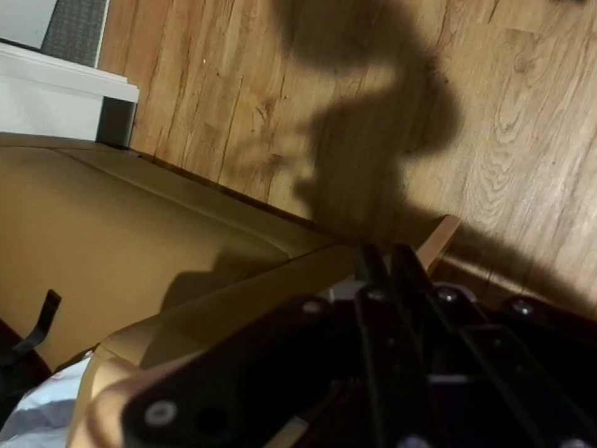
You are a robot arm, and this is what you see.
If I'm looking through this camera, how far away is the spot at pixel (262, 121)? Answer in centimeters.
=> 110.0
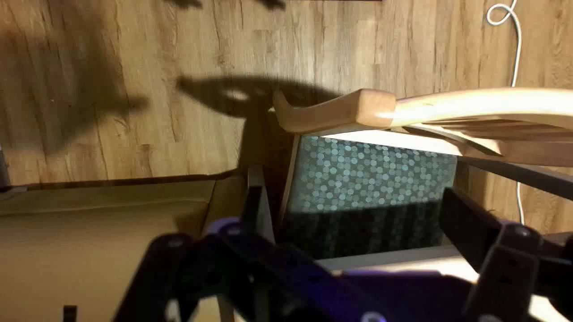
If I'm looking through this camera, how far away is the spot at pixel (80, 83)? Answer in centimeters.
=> 107.9
